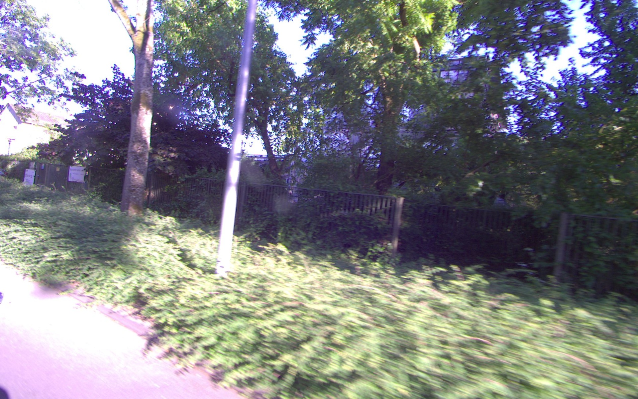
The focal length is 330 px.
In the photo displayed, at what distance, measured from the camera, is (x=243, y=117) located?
3978mm

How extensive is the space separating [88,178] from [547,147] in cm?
1833

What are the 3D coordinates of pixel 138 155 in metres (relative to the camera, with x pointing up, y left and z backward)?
(1.02, 3.65, -6.59)

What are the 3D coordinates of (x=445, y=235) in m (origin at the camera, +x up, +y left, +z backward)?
(-0.72, -3.52, -9.22)

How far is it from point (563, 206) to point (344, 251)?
468cm

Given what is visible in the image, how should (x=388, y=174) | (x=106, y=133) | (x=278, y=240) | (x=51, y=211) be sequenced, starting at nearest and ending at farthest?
(x=51, y=211) → (x=278, y=240) → (x=388, y=174) → (x=106, y=133)

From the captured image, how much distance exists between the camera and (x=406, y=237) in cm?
784

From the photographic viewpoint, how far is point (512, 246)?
817cm

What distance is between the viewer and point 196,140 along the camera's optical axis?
46.5ft

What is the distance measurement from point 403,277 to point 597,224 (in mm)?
3737

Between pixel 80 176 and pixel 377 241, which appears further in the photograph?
pixel 80 176

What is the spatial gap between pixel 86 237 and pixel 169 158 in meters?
7.73

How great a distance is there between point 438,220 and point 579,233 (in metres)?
3.68

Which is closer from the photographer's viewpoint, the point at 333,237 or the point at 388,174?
the point at 333,237

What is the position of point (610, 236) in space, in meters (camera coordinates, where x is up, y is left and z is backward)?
(-0.48, -5.05, -5.71)

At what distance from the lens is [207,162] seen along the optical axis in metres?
12.9

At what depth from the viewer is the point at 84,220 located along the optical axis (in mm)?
5836

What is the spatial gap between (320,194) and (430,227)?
126 inches

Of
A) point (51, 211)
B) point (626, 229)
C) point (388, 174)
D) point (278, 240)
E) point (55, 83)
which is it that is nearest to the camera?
point (626, 229)

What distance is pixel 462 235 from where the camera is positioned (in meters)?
8.79

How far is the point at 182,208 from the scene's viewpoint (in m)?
11.6

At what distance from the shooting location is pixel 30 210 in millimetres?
7568
